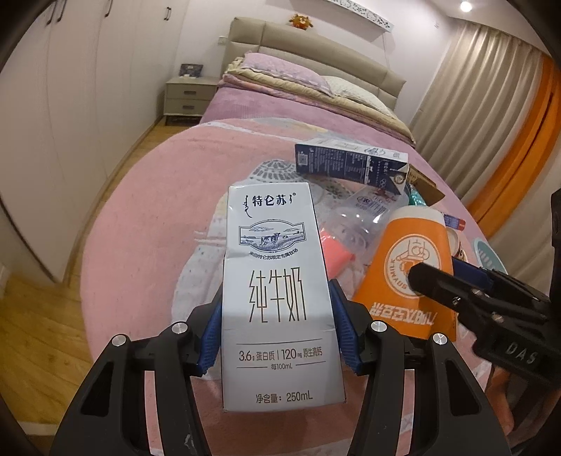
Query: Along the viewing direction, how far away is the pink bedspread at (147, 224)? A rough figure will do. If something is missing from the image, reply "NOT_FOUND".
Result: ~0.16 meters
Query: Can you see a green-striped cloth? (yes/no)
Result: no
Query: Which has more distance from the camera: the spot at pixel (264, 101) or the spot at pixel (366, 383)?
Result: the spot at pixel (264, 101)
